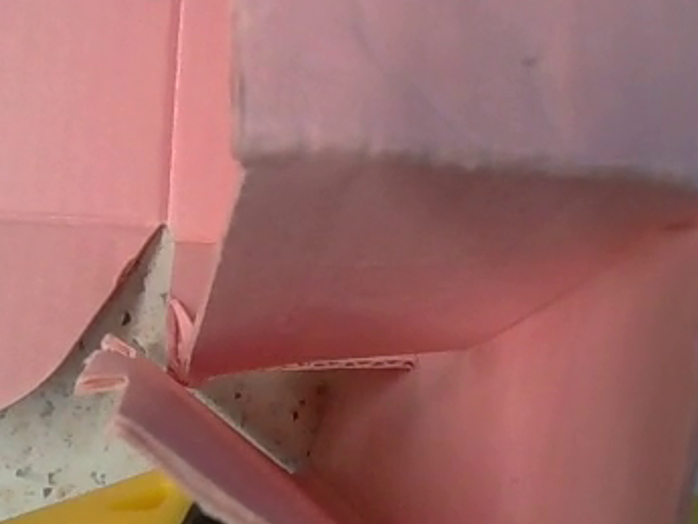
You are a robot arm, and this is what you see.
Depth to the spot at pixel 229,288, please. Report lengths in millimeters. 69mm
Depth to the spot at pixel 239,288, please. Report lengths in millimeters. 69mm
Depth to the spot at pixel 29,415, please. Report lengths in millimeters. 144mm
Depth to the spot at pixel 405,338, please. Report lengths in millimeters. 82mm
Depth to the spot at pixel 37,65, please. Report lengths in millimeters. 145mm
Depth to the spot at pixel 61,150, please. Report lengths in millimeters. 145mm
